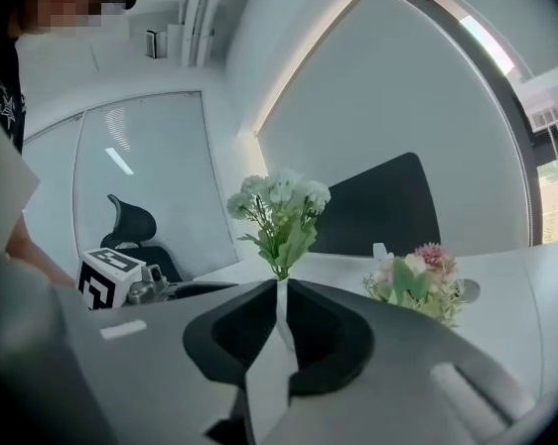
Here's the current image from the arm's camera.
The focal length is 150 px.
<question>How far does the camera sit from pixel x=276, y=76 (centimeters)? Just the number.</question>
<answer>63.0</answer>
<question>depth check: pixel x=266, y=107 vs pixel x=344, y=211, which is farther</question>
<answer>pixel x=266, y=107</answer>
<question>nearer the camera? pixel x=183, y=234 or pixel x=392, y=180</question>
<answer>pixel x=392, y=180</answer>
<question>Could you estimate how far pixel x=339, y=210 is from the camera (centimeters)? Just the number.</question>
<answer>45.0</answer>
